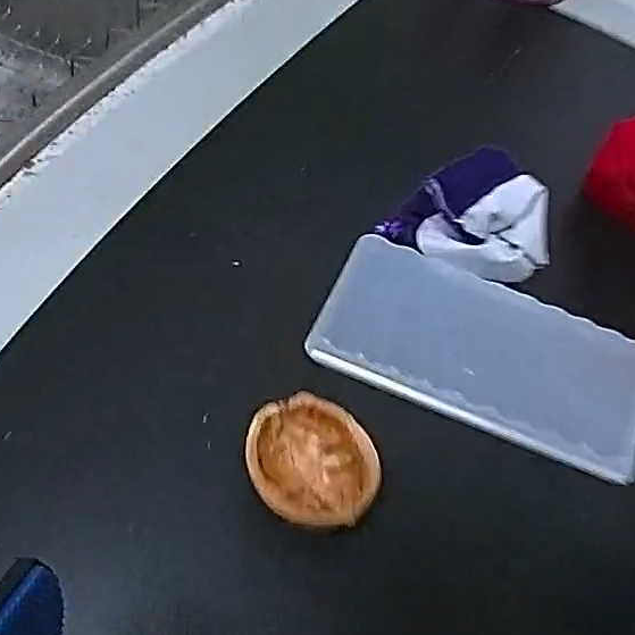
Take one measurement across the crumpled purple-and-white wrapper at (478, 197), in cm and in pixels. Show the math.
Real size ≈ 4.1 cm
Opposite edges: (453, 265), (497, 149)
Size in pixels = sqrt((497 - 453)^2 + (265 - 149)^2) = 124 px
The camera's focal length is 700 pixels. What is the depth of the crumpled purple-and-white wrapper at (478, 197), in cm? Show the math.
Depth = focal length * real size / size in pixels = 700 * 4.1 / 124 = 23.1 cm
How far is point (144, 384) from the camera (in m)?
0.204
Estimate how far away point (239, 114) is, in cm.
26.8
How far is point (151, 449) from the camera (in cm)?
19.4
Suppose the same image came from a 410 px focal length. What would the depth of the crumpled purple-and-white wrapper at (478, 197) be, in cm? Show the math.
Depth = focal length * real size / size in pixels = 410 * 4.1 / 124 = 13.6 cm
